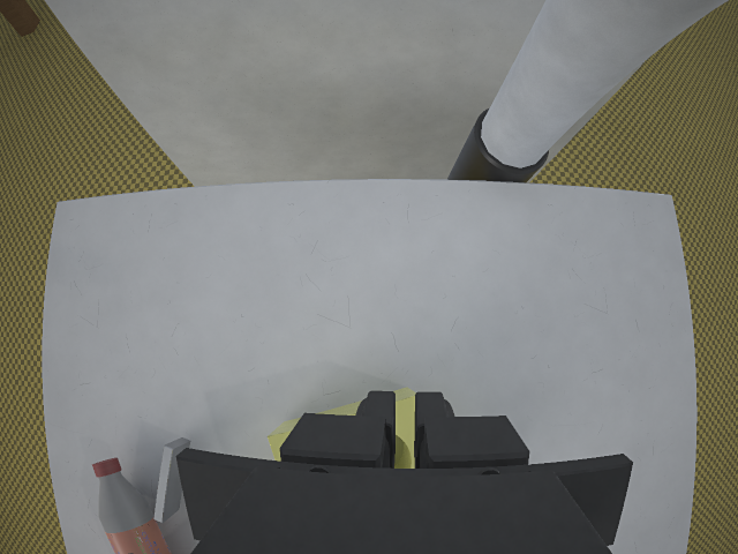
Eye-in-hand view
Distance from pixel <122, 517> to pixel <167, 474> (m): 0.07
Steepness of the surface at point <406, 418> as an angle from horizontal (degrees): 0
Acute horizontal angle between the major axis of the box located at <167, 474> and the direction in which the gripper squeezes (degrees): 77
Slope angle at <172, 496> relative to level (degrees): 90
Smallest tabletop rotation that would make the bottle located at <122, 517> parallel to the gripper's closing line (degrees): 70
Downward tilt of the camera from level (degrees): 79
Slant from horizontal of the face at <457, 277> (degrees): 0
